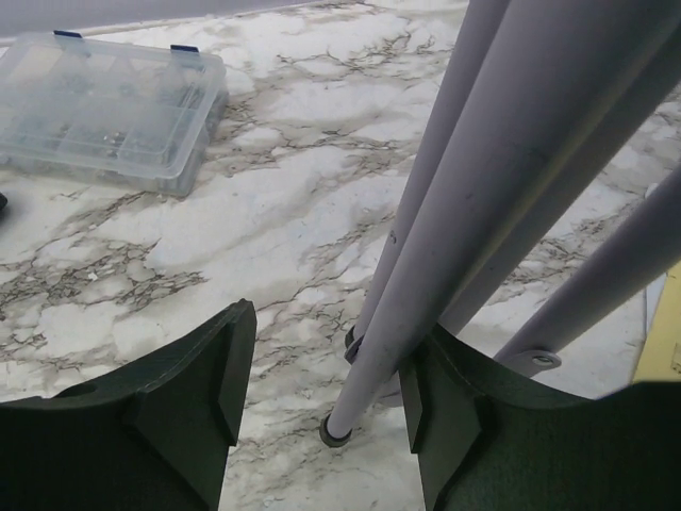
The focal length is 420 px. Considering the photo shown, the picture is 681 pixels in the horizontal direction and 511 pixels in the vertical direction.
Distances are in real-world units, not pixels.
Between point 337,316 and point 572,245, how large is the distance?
203 mm

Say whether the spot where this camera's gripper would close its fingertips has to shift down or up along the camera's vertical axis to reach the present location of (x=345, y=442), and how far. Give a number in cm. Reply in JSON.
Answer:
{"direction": "down", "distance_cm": 9.8}

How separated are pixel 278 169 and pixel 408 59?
0.645ft

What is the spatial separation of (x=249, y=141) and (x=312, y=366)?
22.0 centimetres

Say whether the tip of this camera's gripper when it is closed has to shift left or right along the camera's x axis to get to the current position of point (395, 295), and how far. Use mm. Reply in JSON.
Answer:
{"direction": "right", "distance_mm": 20}

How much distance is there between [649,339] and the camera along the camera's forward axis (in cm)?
30.3

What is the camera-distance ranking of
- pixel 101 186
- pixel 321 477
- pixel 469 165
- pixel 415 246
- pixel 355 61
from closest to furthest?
pixel 469 165, pixel 415 246, pixel 321 477, pixel 101 186, pixel 355 61

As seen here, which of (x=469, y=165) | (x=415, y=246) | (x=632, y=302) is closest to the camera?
(x=469, y=165)

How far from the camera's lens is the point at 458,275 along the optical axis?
0.089 m

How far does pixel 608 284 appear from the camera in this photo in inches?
4.02

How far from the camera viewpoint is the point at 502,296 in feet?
1.053

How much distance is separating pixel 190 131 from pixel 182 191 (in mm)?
50

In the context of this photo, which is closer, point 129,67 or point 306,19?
point 129,67

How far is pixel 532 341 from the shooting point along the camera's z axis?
133 mm

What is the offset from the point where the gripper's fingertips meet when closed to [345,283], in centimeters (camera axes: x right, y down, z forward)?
(0.8, -0.1, 17.7)

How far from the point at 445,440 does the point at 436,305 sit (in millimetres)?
30

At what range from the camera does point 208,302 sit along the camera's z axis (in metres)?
0.319

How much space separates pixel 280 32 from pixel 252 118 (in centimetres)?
13.3

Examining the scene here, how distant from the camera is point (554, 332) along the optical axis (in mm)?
124

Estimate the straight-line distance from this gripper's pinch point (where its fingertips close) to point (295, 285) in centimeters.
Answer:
17.8

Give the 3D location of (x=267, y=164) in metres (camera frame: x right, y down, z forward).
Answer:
(-0.069, -0.087, 0.378)

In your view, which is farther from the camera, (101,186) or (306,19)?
(306,19)

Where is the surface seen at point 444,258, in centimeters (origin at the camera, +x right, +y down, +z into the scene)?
(2.1, -0.1, 8.6)

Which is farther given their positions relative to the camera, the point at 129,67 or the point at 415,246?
the point at 129,67

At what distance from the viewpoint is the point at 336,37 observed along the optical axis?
1.503 ft

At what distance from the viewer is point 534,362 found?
0.452 feet

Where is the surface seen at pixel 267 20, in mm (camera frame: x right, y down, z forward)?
(-87, -274, 472)
